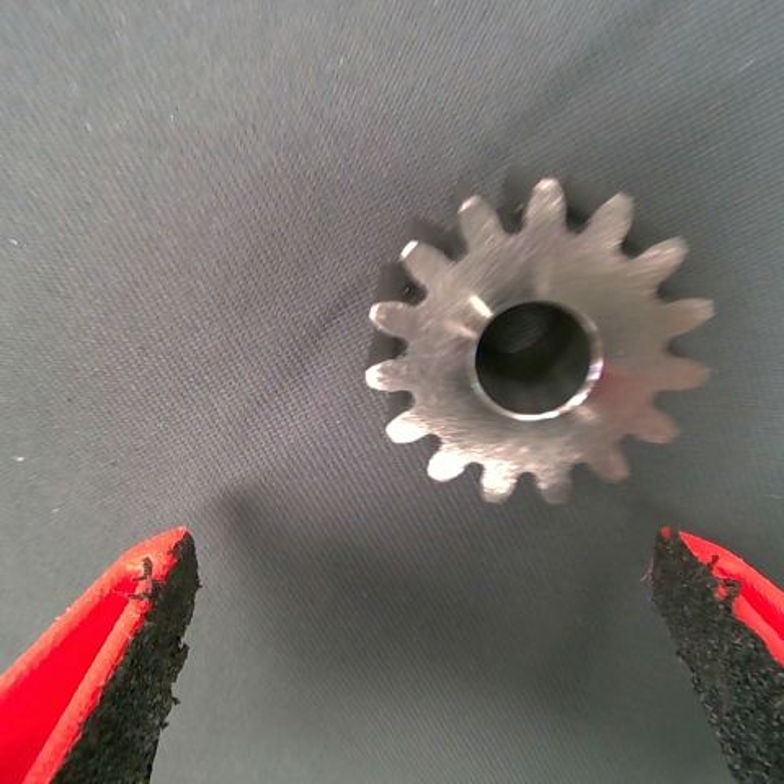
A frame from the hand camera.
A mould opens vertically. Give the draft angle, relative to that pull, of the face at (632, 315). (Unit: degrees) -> 88
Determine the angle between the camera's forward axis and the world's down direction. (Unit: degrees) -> 21
